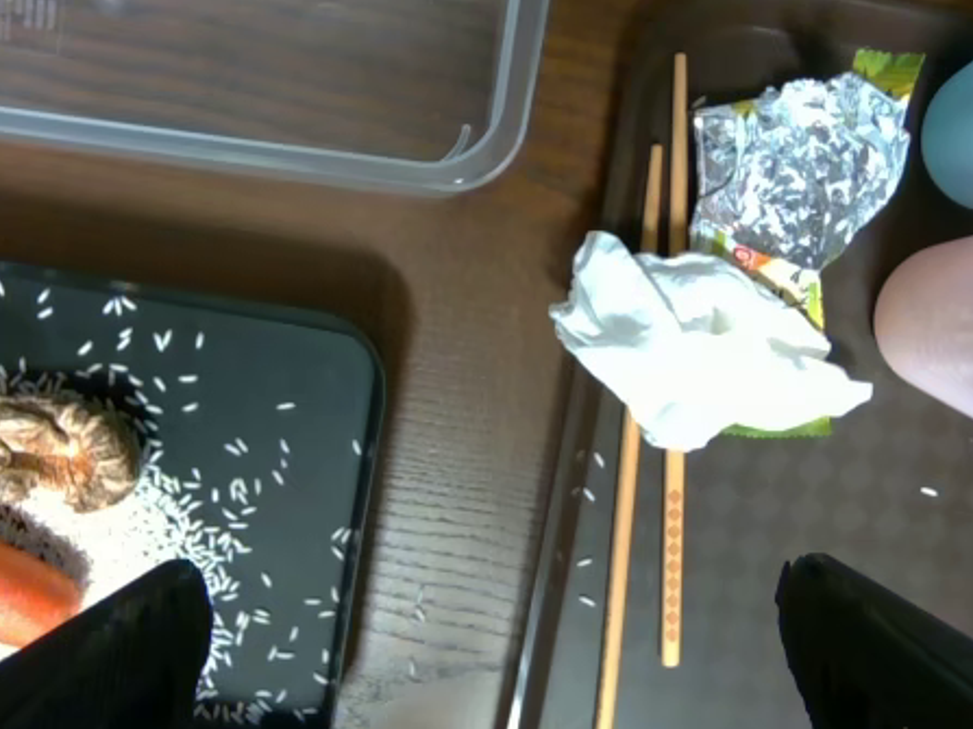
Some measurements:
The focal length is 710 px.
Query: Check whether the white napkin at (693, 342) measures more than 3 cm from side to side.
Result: Yes.
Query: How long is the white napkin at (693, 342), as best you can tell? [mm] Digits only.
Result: 96
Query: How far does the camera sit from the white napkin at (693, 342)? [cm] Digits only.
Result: 24.4
